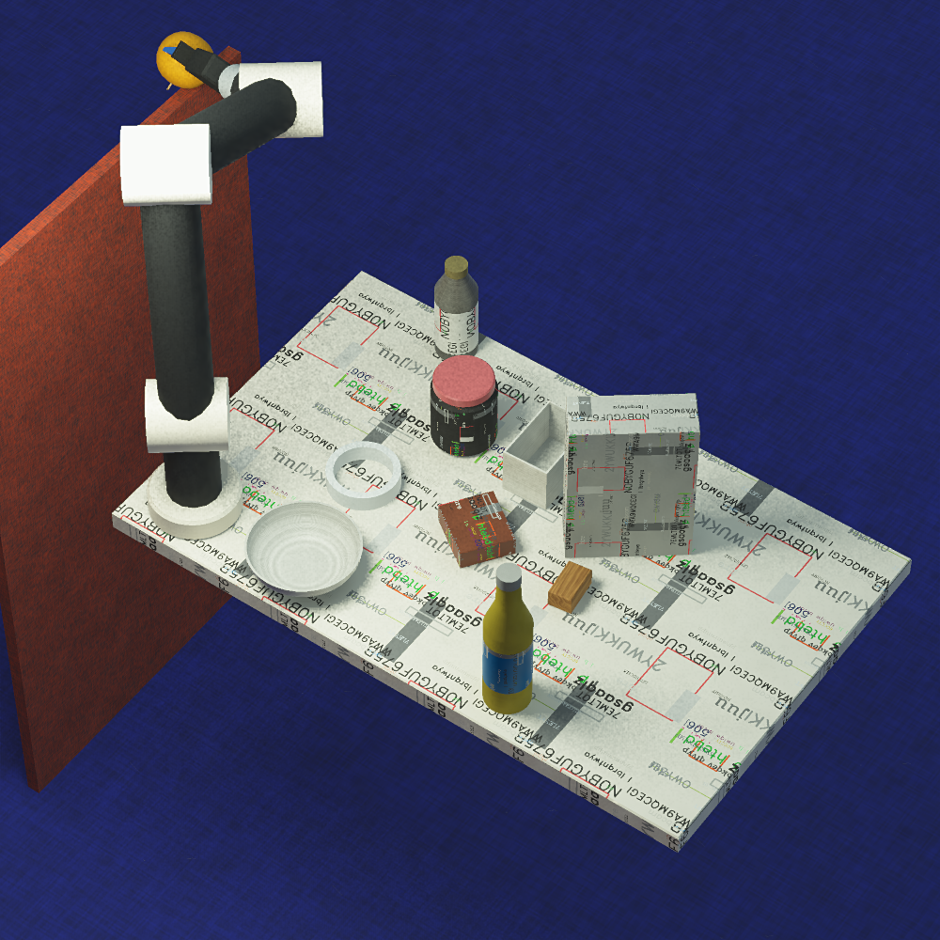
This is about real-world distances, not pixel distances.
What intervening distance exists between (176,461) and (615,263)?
5.174 ft

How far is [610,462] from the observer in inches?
173.40

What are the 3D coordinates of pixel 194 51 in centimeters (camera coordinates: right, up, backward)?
(-34.5, 52.3, -457.0)

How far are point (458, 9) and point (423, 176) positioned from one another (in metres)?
0.413

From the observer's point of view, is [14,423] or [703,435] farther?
[703,435]

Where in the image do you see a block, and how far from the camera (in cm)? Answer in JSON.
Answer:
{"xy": [570, 587], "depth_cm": 447.4}

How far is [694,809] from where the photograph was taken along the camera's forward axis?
4.288 metres

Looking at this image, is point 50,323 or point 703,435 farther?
point 703,435

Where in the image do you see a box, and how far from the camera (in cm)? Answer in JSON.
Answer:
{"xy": [630, 475], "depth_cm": 442.4}

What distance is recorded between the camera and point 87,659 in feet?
16.913

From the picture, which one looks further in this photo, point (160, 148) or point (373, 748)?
point (373, 748)

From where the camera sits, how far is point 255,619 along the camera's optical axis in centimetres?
542.6

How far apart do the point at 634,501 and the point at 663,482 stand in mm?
47

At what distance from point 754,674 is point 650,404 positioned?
350mm

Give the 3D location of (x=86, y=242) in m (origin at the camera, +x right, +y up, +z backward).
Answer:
(-0.485, 0.287, -4.631)

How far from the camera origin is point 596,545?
14.836 feet

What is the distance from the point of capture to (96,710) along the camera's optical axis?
5249 millimetres

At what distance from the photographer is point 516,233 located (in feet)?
19.537

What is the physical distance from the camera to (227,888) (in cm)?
511.0
